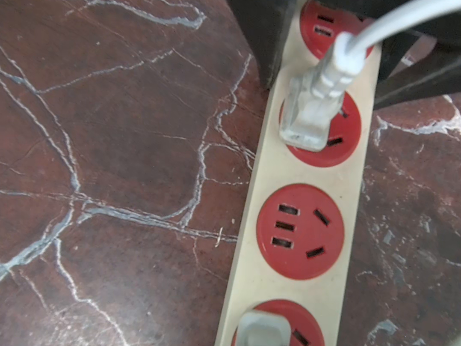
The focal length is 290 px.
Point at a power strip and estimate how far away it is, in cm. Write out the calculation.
Pixel: (257, 286)
Opposite edges: (248, 190), (356, 211)
Apparent span = √((356 − 248)² + (211 − 190)²) = 110 px
Real span ≈ 4.5 cm
Distance = focal length × real span ÷ apparent span = 290 × 4.5 ÷ 110 = 11.9 cm
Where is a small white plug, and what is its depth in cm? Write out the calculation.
Pixel: (317, 90)
Opposite edges: (292, 145), (346, 32)
Apparent span = √((346 − 292)² + (145 − 32)²) = 125 px
Real span ≈ 4.2 cm
Distance = focal length × real span ÷ apparent span = 290 × 4.2 ÷ 125 = 9.7 cm
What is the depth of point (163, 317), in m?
0.14
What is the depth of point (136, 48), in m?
0.15
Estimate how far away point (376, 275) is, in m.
0.15
